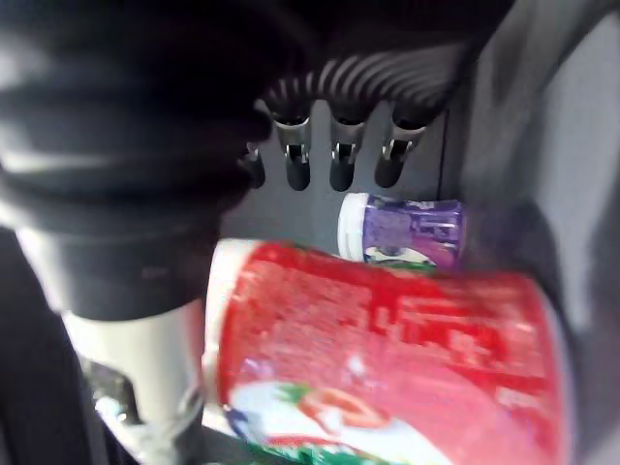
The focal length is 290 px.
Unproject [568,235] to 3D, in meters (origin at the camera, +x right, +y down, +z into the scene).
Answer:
(0.071, -0.002, 0.078)

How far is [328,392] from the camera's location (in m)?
0.074

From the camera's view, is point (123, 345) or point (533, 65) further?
point (533, 65)

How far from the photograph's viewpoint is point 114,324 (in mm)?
58

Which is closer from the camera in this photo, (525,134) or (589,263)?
(589,263)

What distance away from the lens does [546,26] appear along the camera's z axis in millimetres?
88

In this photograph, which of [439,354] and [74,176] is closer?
[74,176]

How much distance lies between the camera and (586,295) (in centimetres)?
7.1

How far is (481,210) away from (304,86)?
0.117 metres

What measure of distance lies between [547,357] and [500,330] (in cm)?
1.1

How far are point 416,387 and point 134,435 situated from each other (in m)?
0.068

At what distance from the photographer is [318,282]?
0.083 metres

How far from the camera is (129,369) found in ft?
0.205

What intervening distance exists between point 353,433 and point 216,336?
0.043m

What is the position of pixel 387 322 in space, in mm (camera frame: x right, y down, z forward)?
(22, 20, 75)

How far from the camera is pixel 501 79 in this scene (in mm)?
123

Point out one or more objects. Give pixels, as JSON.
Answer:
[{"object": "purple gum bottle", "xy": [407, 230]}, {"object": "white lid", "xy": [353, 227]}]

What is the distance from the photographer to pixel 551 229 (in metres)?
0.085
